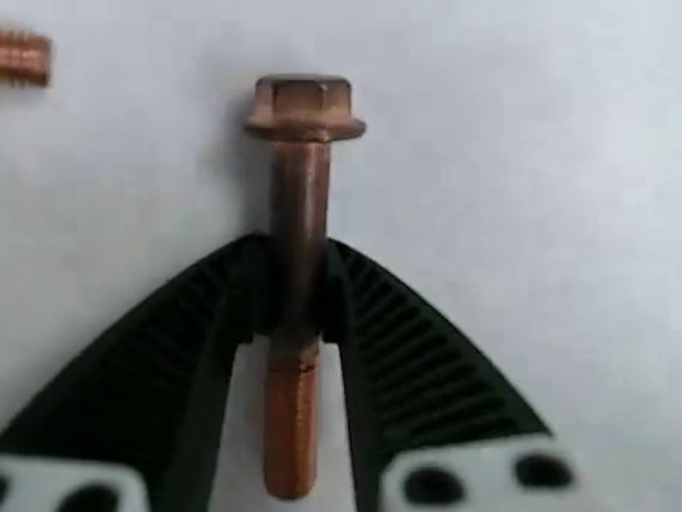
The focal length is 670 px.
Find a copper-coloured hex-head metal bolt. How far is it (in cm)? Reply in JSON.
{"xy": [303, 110], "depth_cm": 11.7}
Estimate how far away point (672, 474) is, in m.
0.15
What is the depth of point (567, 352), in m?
0.14
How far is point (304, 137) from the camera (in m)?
0.12
